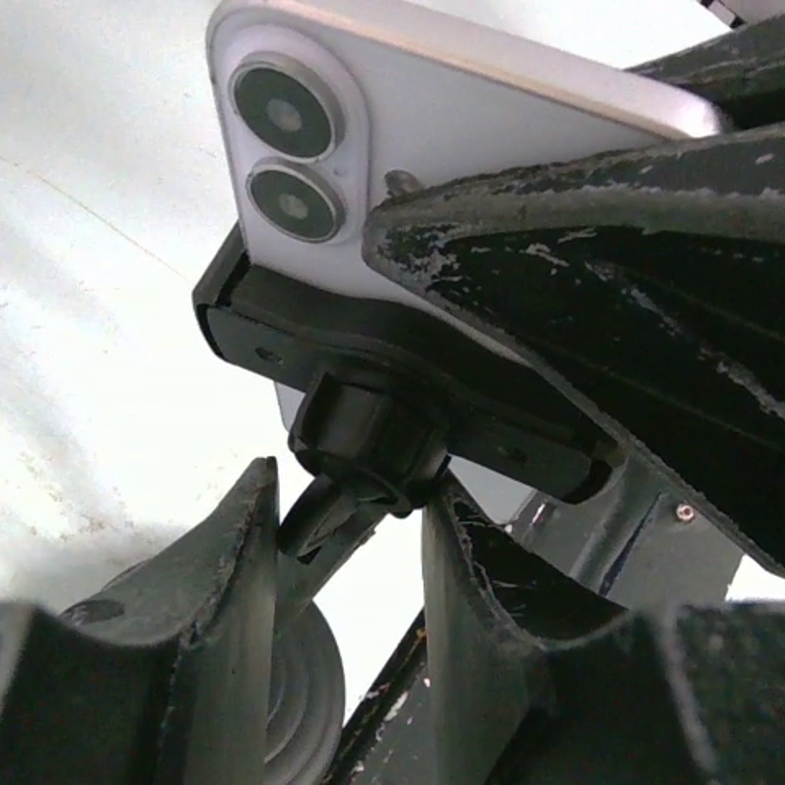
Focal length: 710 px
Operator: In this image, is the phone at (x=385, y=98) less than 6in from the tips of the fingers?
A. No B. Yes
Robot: B
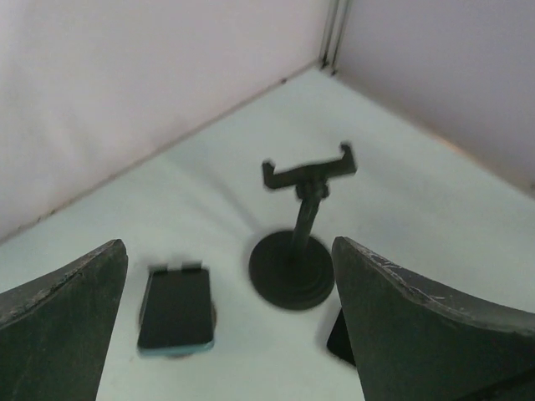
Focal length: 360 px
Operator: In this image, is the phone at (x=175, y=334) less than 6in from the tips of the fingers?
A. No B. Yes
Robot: A
